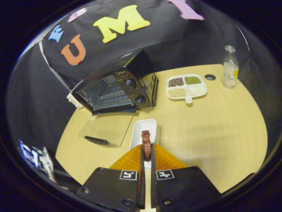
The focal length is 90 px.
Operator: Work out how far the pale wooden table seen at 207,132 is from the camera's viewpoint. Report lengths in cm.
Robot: Close to 21 centimeters.
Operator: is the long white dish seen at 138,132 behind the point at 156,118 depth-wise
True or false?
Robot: False.
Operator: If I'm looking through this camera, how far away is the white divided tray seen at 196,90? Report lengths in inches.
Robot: The depth is 12 inches.
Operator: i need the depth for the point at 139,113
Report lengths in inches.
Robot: 15 inches or so.
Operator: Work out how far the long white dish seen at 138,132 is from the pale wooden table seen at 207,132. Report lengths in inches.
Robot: Straight line: 8 inches.
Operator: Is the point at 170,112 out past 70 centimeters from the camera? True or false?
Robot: False.
